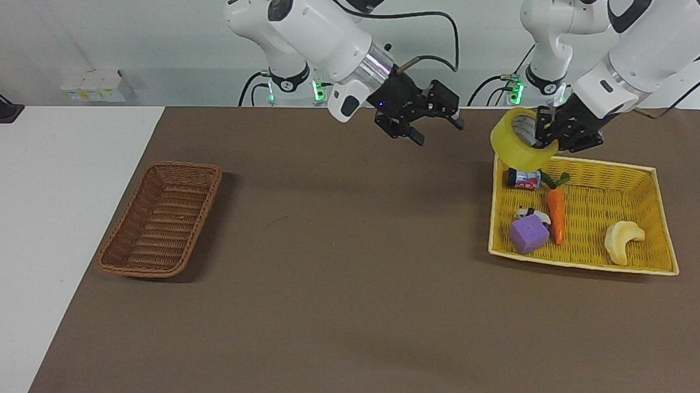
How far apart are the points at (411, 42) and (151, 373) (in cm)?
148.0
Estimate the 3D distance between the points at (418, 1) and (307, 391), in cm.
142.2
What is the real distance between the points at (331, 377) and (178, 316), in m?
0.35
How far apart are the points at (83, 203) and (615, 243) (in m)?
1.26
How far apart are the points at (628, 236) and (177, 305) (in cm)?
99.2
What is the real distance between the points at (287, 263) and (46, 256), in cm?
54.1
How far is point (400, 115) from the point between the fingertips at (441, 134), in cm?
9.4
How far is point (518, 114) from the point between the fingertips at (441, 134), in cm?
14.5
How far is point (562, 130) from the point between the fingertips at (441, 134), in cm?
20.7
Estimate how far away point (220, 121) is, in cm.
120.5
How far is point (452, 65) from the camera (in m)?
1.91
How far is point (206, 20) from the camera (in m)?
1.69
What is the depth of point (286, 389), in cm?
79.8
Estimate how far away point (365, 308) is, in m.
0.89
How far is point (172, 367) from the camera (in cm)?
81.7
